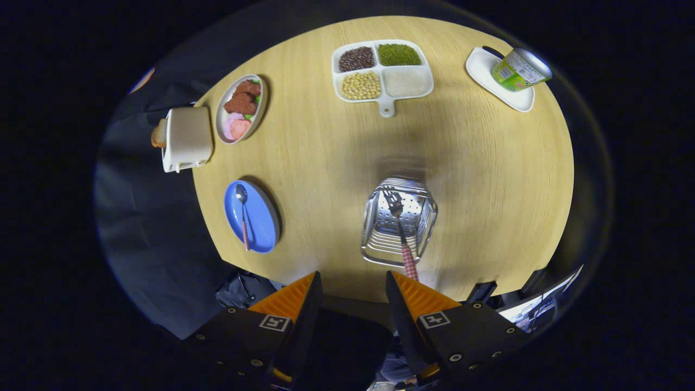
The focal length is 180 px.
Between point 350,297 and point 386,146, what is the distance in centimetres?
39.8

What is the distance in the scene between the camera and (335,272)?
0.371 meters

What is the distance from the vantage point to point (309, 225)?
0.348 m

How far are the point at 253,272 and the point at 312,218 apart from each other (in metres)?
0.417

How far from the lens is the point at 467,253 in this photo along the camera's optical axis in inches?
10.12

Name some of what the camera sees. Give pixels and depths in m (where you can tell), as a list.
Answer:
- green can [520, 70]
- white dish [480, 65]
- white toaster [188, 138]
- fork [400, 228]
- blue plate [260, 222]: 0.394 m
- wire cutlery holder [374, 247]

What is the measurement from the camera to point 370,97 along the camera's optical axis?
219 mm

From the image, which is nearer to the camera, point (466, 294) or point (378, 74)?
point (378, 74)

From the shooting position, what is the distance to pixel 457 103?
0.187 metres

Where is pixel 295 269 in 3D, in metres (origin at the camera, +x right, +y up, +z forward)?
(-0.147, -0.200, 0.418)

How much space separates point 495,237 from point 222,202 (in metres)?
0.687

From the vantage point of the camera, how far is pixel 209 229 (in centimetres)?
55.0

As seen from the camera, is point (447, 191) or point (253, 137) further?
point (253, 137)

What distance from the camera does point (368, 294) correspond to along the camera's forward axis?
0.365 meters

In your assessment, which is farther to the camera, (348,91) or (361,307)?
(361,307)

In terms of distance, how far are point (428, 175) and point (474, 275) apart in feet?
0.820

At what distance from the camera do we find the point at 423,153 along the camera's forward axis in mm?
234

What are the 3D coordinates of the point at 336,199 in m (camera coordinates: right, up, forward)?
(-0.027, 0.006, 0.308)
